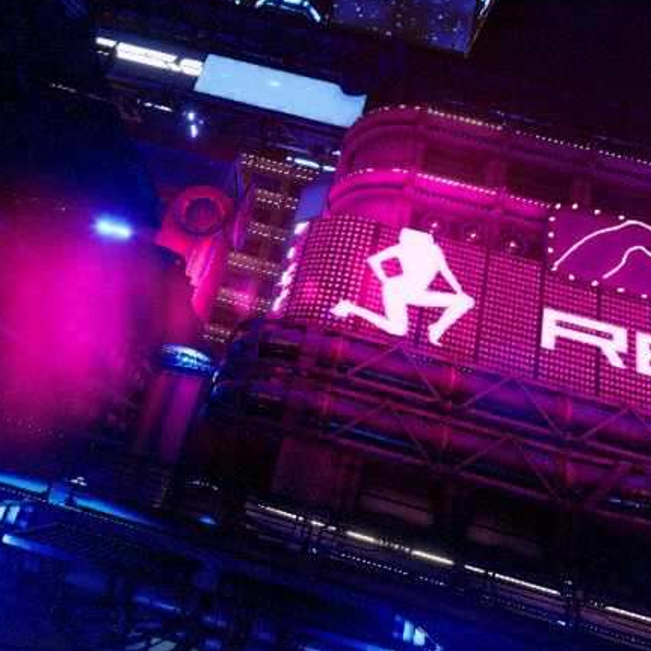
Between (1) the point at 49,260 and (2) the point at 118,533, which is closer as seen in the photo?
(2) the point at 118,533

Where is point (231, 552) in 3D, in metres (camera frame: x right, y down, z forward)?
(-1.90, 4.46, 9.79)

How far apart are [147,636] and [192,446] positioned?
25051mm

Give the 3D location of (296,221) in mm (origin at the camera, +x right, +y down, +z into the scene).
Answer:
(-2760, -9664, 43567)

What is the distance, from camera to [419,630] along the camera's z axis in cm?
845

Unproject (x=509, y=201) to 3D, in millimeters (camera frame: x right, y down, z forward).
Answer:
(10098, -6992, 27471)

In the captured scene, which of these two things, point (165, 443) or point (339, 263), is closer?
point (339, 263)

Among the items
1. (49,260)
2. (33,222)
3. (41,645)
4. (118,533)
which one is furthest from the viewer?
(41,645)

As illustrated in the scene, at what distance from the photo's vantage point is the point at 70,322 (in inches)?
682

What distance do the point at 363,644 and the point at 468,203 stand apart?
24.4 meters

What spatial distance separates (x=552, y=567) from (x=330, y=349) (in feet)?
44.4

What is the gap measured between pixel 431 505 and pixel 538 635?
421 inches

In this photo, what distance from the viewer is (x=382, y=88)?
32500 millimetres

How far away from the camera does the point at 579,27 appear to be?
53.7 m

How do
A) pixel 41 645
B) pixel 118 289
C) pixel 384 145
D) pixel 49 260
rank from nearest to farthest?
pixel 49 260
pixel 118 289
pixel 41 645
pixel 384 145

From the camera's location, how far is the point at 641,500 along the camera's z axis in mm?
20095

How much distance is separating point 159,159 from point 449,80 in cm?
2328

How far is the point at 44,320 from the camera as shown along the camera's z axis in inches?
609

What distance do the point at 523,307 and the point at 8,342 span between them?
22309mm

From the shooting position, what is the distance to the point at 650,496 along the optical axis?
19.9 metres

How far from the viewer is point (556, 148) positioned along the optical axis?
95.5 feet

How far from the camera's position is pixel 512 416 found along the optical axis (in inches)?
873

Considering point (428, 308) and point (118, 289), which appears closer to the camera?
point (118, 289)
